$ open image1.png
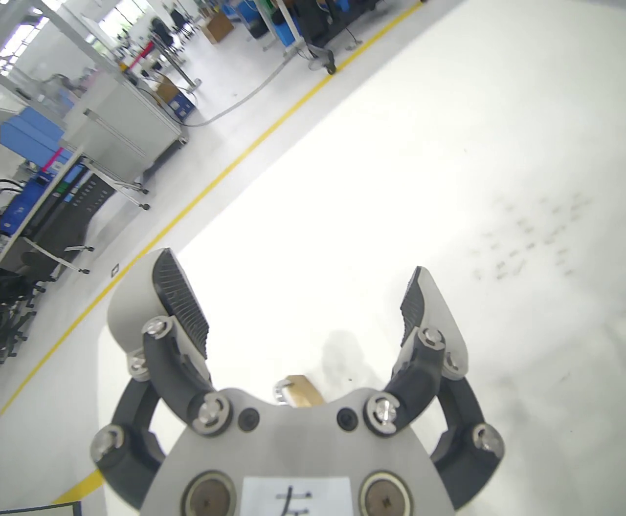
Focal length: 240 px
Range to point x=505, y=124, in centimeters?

24.4 cm

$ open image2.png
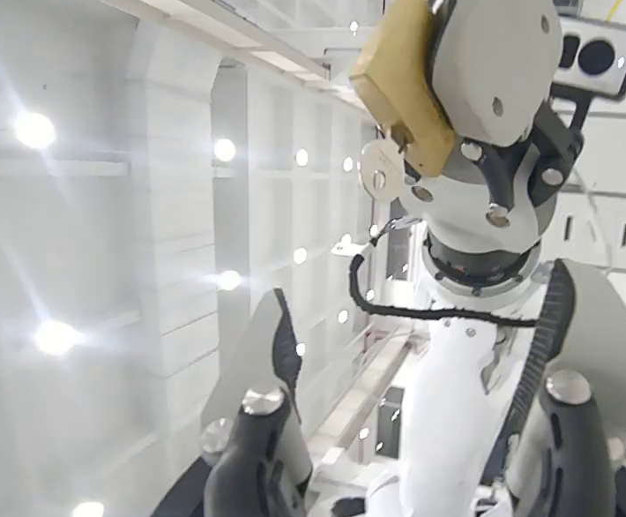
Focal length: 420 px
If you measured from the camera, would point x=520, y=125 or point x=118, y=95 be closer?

point x=520, y=125

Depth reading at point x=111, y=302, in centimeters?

384.1 cm

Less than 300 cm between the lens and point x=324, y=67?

no

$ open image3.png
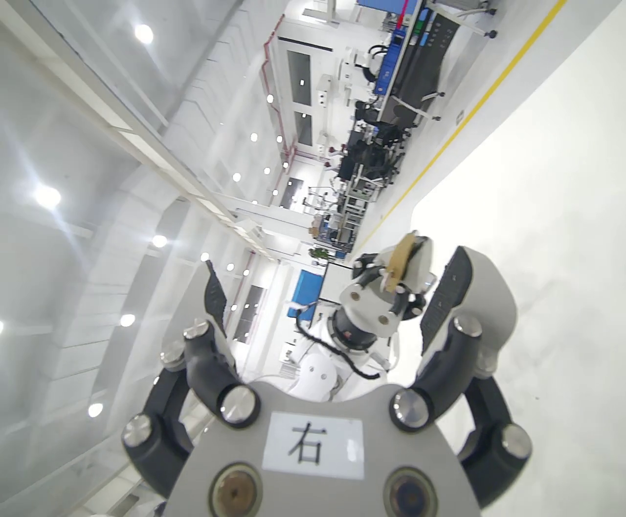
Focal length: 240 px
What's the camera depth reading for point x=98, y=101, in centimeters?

232.8 cm

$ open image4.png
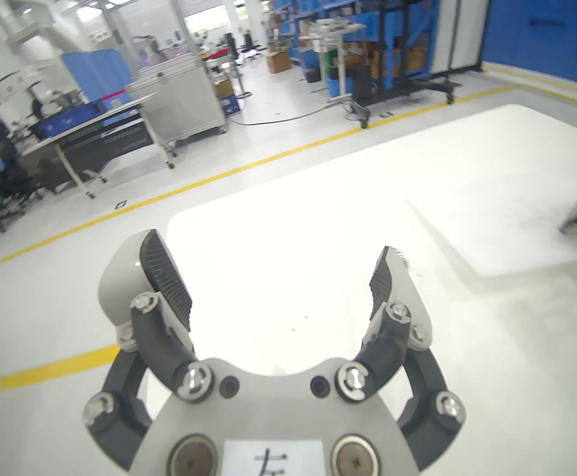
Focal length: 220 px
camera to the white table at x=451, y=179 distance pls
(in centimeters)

39.2 cm

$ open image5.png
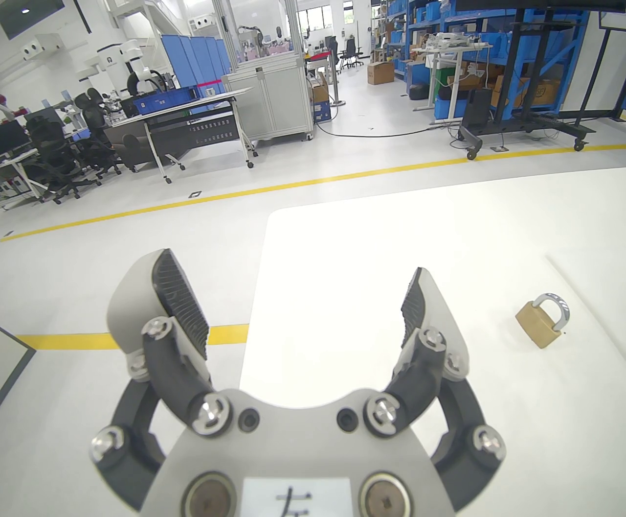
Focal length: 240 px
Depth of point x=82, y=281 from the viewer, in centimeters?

165.1 cm

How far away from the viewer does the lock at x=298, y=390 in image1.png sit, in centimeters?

20.5 cm

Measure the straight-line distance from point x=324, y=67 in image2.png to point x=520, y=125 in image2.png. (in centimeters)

536.9 cm

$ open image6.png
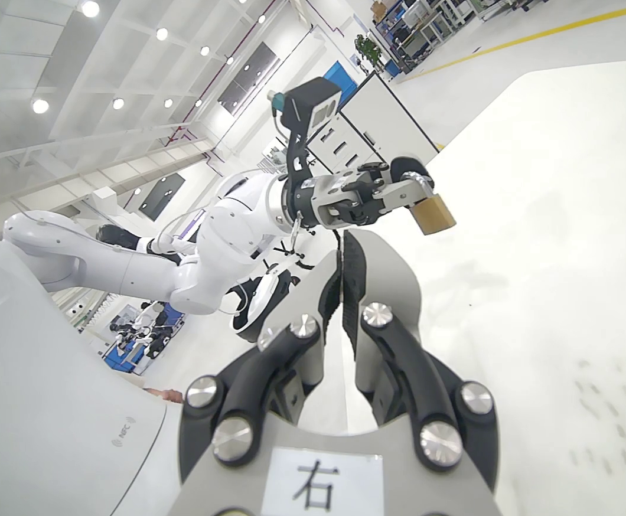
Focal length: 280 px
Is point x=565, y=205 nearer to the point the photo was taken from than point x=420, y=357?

no

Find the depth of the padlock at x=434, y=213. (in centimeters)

25.3 cm

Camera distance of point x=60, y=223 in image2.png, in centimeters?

341.7 cm

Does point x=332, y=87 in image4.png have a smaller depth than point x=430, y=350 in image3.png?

no

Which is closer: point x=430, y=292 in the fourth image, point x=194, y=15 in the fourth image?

point x=430, y=292 in the fourth image

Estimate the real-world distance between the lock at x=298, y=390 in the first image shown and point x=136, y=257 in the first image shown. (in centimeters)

240.9 cm

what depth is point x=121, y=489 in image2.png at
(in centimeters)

402.5 cm

